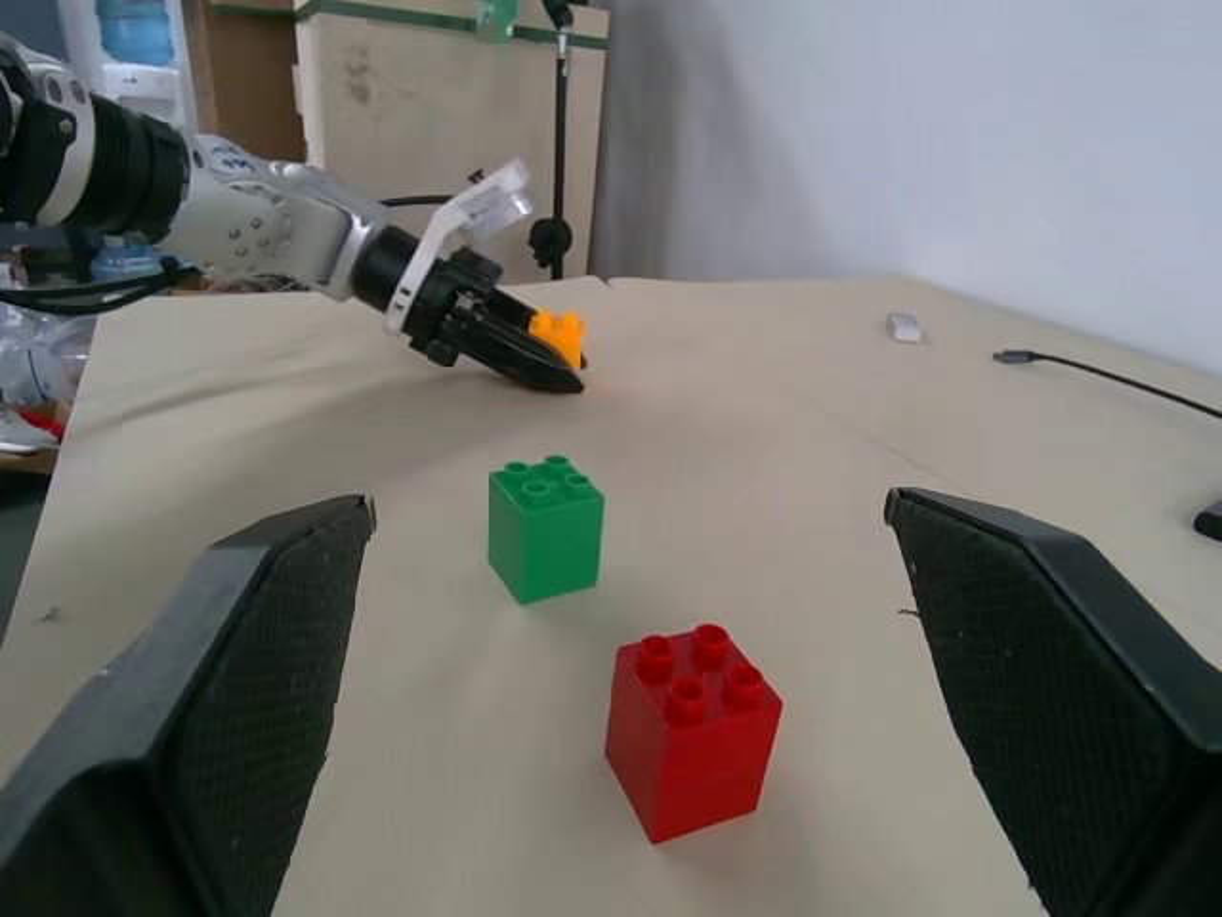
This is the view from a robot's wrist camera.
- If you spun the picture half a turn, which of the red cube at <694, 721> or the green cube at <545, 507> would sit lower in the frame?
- the green cube
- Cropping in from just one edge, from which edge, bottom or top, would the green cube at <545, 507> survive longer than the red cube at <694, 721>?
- bottom
